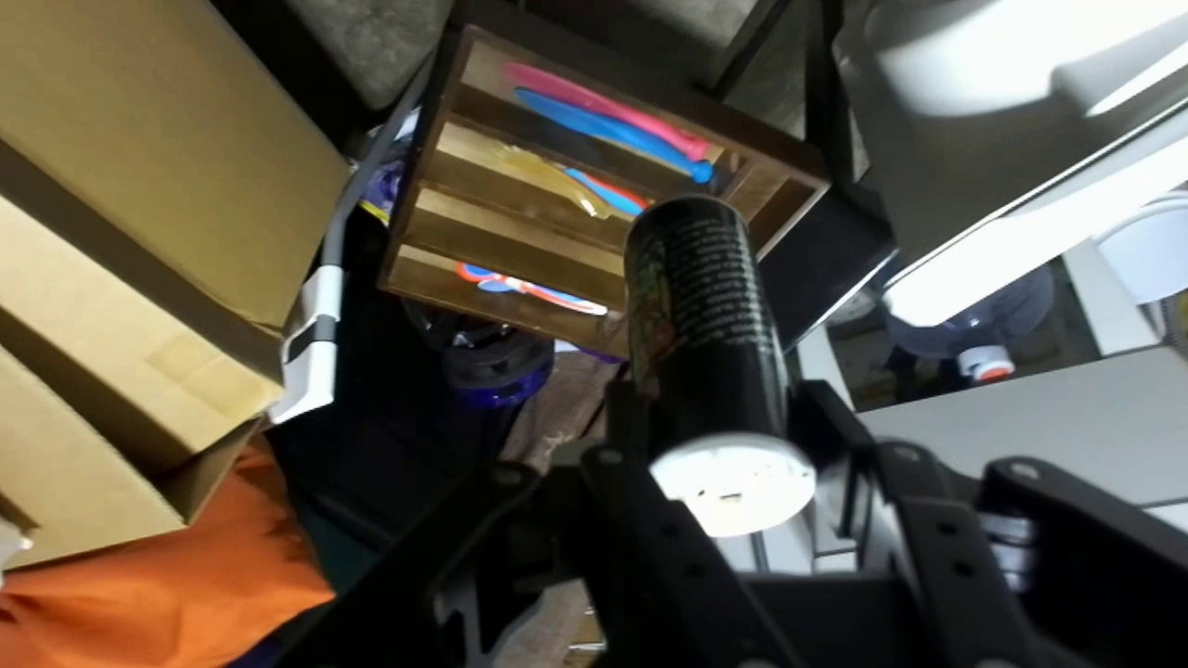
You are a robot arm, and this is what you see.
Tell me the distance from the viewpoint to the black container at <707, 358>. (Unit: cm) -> 15.9
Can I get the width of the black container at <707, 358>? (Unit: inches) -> 1.4
